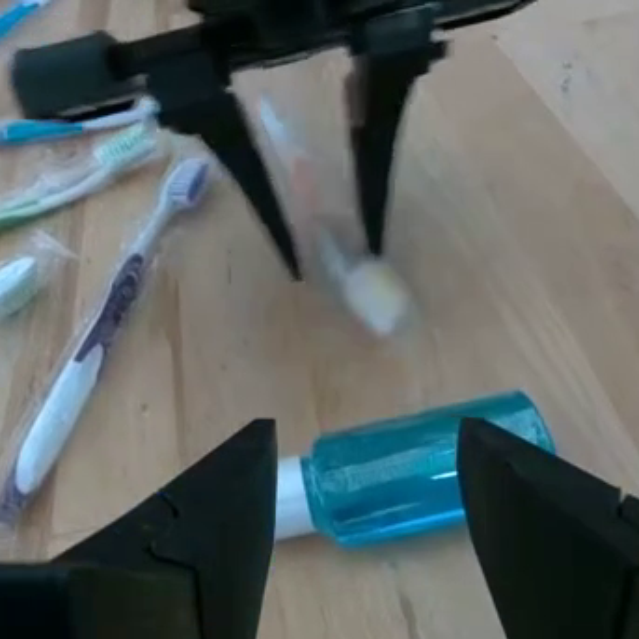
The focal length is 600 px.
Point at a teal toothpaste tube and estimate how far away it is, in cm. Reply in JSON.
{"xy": [408, 489], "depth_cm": 16.7}
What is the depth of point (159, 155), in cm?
31.9
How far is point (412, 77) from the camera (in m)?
0.199
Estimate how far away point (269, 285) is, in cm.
24.8
